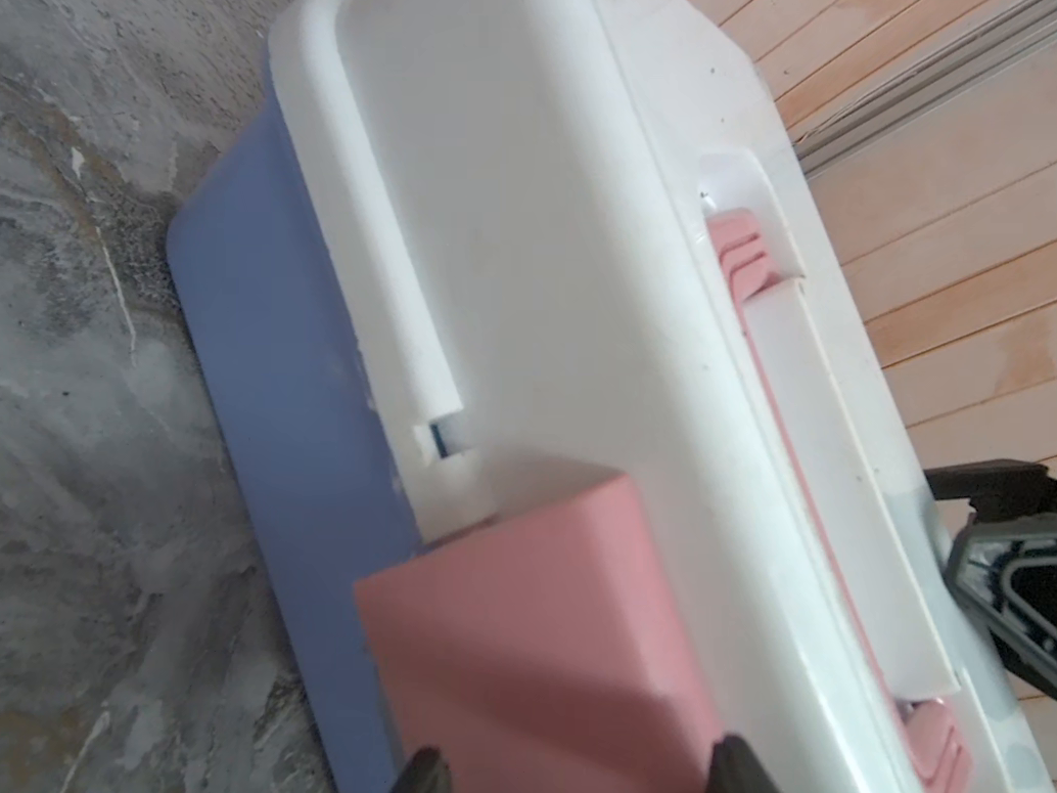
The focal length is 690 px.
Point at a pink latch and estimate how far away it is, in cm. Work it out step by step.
Position in the image: (530, 647)
Endpoints: (405, 747), (689, 642)
Size in the image = √((689 − 405)² + (747 − 642)²) = 303 px
Actual size ≈ 4.4 cm
Depth = focal length × actual size ÷ size in the image = 690 × 4.4 ÷ 303 = 10.0 cm
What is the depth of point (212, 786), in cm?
14.7
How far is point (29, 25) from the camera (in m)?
0.172
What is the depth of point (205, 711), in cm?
15.1
